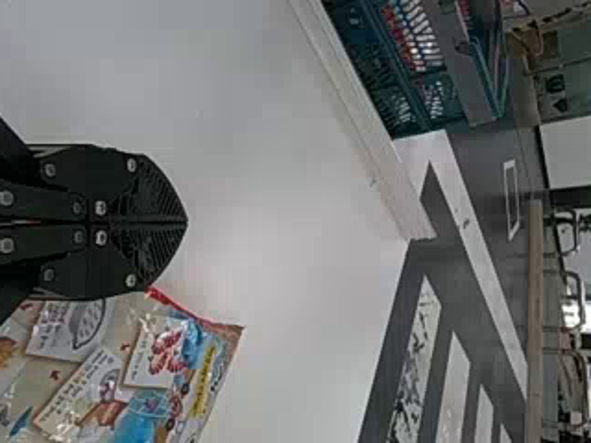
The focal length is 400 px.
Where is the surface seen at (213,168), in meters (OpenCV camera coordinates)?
(-0.066, -0.043, 0.326)

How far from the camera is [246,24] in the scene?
37.3 centimetres

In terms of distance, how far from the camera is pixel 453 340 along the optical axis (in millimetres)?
3135

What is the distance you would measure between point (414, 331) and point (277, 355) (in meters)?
2.359

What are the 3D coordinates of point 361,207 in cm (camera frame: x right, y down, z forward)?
(8.5, -1.8, 51.8)

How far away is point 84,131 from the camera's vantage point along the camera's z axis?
9.68 inches

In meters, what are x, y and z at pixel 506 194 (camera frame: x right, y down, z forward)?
(2.972, -0.376, 5.534)

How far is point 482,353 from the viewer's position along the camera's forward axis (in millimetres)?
3824

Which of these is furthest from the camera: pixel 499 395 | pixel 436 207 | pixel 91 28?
pixel 499 395

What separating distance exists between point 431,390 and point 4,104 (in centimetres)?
293.0

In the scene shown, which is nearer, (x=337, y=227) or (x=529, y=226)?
(x=337, y=227)

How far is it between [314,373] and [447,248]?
9.951 ft

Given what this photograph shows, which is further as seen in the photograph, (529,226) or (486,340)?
(529,226)

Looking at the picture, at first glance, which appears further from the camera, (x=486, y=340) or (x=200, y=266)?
(x=486, y=340)

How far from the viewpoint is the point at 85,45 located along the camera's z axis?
0.252 meters

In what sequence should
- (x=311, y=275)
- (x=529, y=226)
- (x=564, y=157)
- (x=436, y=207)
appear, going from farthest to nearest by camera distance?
1. (x=564, y=157)
2. (x=529, y=226)
3. (x=436, y=207)
4. (x=311, y=275)

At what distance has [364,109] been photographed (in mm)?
483

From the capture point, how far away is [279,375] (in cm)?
36.5

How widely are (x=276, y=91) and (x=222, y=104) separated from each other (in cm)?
7.9

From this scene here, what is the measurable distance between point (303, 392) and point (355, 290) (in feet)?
0.475

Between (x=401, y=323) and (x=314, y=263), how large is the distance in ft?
6.959

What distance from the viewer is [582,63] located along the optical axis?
8.031 m

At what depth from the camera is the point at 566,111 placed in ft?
28.209
